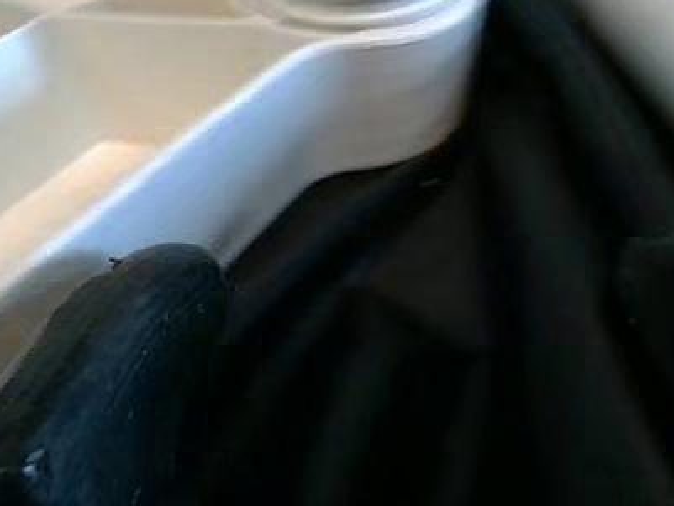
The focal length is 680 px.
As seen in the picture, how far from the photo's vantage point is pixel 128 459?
0.072 metres

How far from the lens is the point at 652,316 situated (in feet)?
0.290

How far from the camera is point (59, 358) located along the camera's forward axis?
0.224ft

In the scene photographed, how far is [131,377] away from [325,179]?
0.080 metres

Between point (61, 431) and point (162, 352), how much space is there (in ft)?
0.053

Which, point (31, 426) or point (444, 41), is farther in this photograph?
point (444, 41)

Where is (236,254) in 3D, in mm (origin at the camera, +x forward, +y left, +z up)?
(132, 19, 0)

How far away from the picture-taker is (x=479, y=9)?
14.0 cm

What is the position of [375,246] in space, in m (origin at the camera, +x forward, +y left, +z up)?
(0.137, -0.008, 0.002)

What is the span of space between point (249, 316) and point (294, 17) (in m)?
0.056

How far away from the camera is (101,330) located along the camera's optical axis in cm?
7.2

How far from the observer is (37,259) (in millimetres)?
94

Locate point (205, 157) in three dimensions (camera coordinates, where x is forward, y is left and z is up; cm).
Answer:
(11.3, 2.2, 1.6)

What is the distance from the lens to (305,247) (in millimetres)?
130

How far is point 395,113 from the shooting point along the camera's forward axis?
0.137 m

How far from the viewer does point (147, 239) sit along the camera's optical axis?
0.109 metres

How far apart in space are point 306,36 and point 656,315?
0.078 m

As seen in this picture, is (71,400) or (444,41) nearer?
(71,400)

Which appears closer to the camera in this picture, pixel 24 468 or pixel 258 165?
pixel 24 468

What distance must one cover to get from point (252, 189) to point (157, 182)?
2.6 cm
